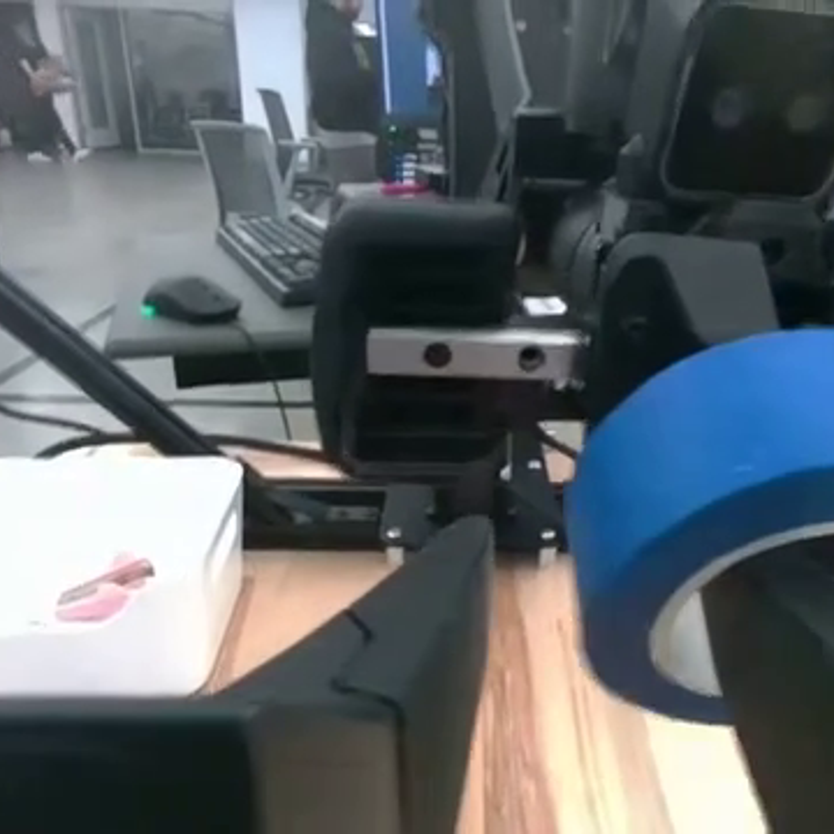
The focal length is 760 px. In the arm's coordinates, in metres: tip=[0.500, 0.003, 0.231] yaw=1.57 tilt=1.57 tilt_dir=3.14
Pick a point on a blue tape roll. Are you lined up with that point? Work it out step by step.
Blue tape roll: pixel (807, 436)
Going straight down, the gripper lands at: (599, 547)
Gap right in the image ≈ 0.019 m
Gap up in the image ≈ -0.018 m (as if seen from straight overhead; perspective puts the point's pixel above the landing spot)
Image right, in the arm's axes = (cos(yaw), sin(yaw)) = (cos(1.57), sin(1.57)) = (0.001, 1.000)
Image up, in the arm's axes = (-sin(yaw), cos(yaw)) = (-1.000, 0.001)
Move = gap right × image right + gap up × image up = 0.019 × (0.001, 1.000) + (-0.018) × (-1.000, 0.001) = (0.018, 0.019) m
Goal = tip + move = (0.500, 0.003) + (0.018, 0.019) = (0.518, 0.022) m
Length of the move = √(0.018² + 0.019²) = 0.026 m
Lined up (within 0.02 m)? 0.026 ≥ 0.02, so no
